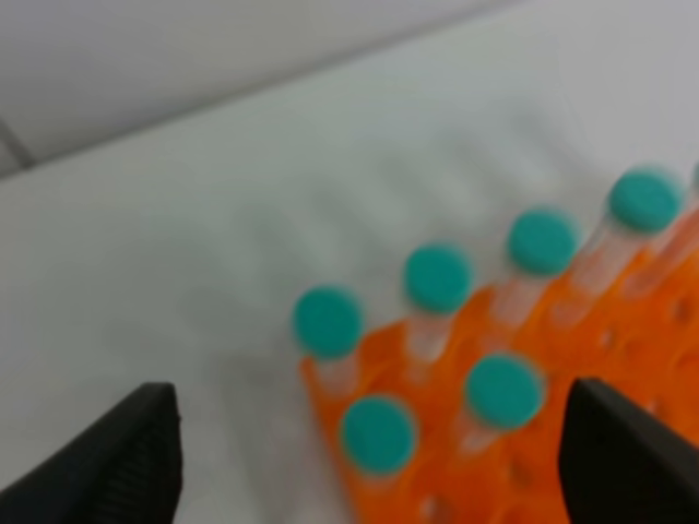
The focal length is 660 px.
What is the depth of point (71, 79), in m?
0.324
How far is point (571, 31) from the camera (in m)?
0.401
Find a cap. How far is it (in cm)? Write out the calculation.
Position in the image: (438, 270)
Opposite edges: (437, 243), (437, 312)
Span in pixels = 312 − 243 = 69 px
True span ≈ 2.2 cm
Depth = focal length × true span / span in pixels = 660 × 2.2 / 69 = 21.0 cm
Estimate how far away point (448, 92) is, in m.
0.380
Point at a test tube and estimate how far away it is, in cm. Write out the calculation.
Position in the image: (329, 321)
Opposite edges: (298, 339), (358, 343)
Span in pixels = √((358 − 298)² + (343 − 339)²) = 60 px
True span ≈ 1.7 cm
Depth = focal length × true span / span in pixels = 660 × 1.7 / 60 = 18.7 cm
